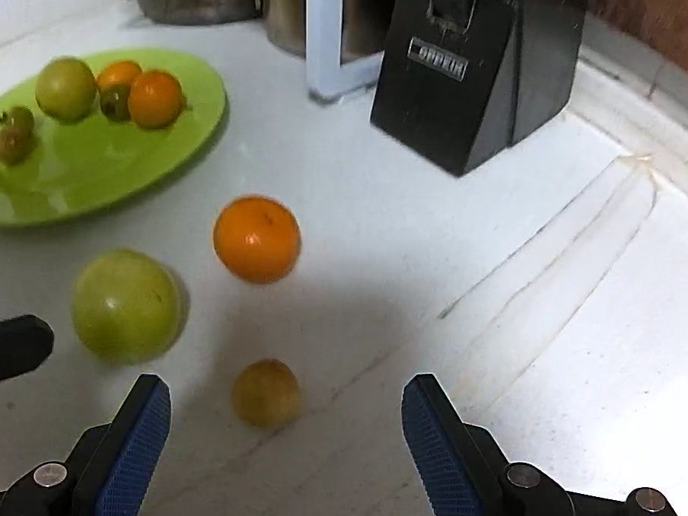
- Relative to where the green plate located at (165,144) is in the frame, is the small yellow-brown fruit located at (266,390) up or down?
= down
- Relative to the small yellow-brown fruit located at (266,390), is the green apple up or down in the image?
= up
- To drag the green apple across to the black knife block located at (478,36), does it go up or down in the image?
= up
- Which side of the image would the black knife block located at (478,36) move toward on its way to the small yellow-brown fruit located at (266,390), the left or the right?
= left
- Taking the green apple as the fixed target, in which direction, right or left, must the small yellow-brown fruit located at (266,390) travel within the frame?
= left
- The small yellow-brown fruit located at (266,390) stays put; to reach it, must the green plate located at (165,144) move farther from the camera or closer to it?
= closer
